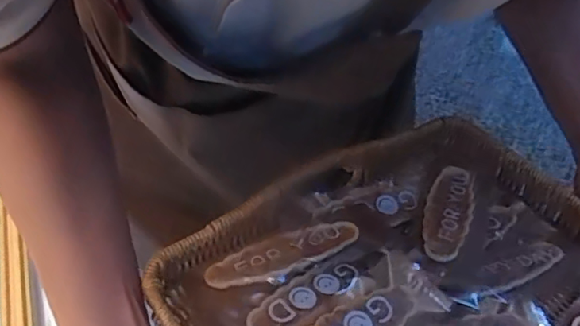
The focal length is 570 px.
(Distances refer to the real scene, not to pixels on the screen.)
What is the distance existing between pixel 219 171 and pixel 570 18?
1.057ft

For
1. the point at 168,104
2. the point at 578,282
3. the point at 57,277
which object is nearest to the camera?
the point at 57,277

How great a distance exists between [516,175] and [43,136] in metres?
0.353

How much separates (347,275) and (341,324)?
52 mm

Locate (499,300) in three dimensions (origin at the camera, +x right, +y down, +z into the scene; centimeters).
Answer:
(13.7, 9.0, 37.7)

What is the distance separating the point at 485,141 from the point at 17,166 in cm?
34.4

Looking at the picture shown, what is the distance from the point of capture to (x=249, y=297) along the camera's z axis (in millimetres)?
358

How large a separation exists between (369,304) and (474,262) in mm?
90

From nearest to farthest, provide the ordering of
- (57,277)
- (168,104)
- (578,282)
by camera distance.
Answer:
(57,277)
(578,282)
(168,104)

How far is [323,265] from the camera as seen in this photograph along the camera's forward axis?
0.381 m

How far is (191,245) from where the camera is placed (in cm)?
37.3

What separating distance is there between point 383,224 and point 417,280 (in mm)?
57

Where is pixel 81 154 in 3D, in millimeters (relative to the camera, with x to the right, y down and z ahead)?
(-126, -5, 348)

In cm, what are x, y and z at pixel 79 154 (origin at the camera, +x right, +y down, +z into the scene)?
(-12.7, -0.5, 34.7)

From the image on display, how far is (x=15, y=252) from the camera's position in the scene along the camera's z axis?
59.2 cm

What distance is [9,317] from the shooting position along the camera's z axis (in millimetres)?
546

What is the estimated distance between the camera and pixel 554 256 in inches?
15.85

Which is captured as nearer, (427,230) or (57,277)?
(57,277)

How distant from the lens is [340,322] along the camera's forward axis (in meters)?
0.335

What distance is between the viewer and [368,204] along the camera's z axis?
1.417 feet

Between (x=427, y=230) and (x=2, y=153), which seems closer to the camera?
(x=2, y=153)

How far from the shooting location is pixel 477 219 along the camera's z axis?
1.355ft
